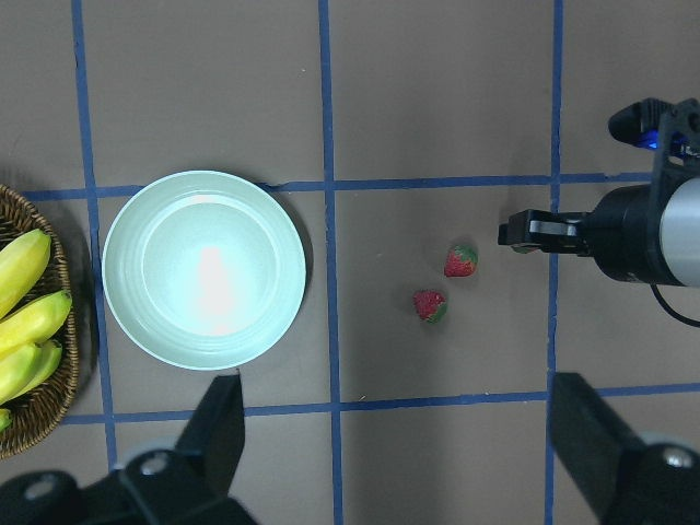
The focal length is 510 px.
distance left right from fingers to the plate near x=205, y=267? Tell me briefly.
It comes to 6.9 inches to the left.
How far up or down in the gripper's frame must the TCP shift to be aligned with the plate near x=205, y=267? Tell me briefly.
It's 1.7 inches down in the gripper's frame.
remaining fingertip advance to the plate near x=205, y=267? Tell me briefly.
Approximately 13.9 inches.
